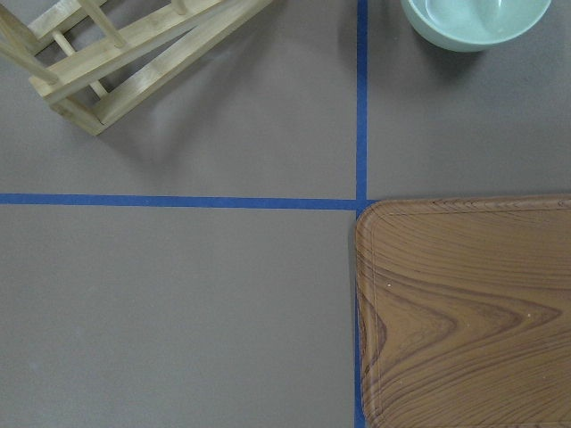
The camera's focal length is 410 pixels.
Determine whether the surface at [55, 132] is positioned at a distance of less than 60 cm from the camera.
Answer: yes
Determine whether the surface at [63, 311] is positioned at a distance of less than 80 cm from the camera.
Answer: yes
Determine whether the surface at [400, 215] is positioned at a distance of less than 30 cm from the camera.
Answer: no
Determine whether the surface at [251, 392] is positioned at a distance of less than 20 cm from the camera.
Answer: no
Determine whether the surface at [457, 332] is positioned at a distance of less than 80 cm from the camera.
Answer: yes
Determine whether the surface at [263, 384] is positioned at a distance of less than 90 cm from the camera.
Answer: yes
